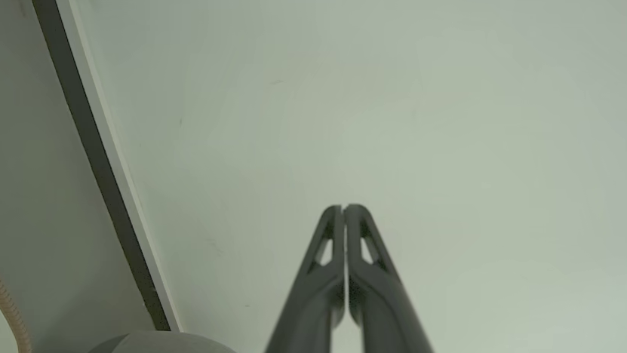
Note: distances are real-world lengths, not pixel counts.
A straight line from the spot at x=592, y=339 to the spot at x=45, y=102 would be 131.5 centimetres long.
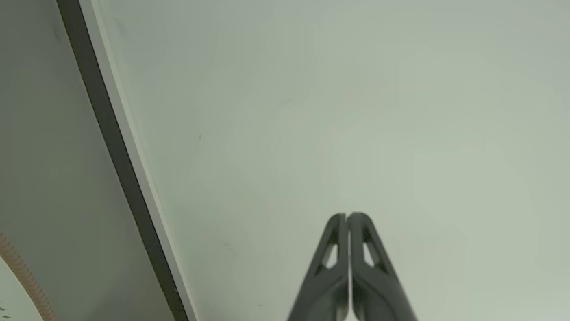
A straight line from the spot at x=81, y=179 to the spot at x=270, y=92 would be 39.2 centimetres long.
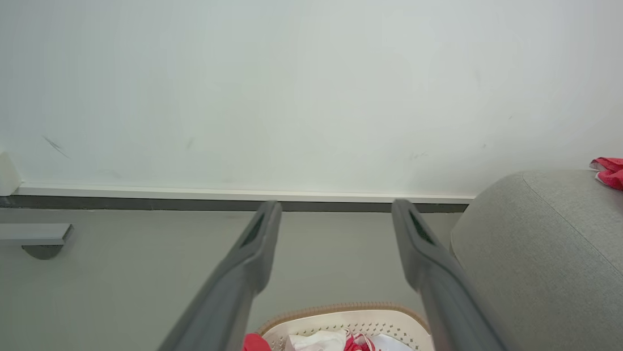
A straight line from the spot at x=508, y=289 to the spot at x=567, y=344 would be 11.7 centimetres long.
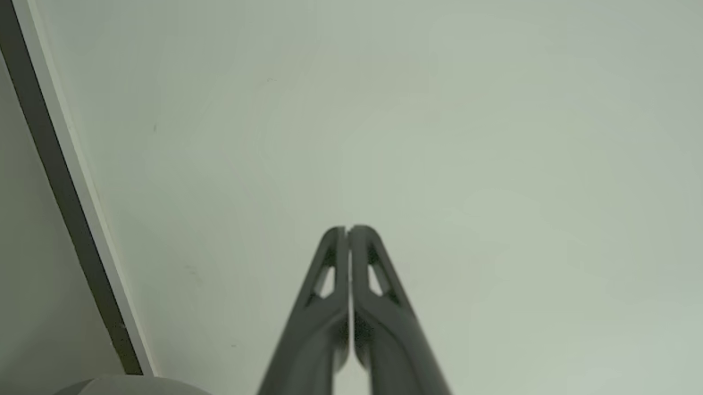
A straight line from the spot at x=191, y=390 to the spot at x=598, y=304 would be 74.2 centimetres long.
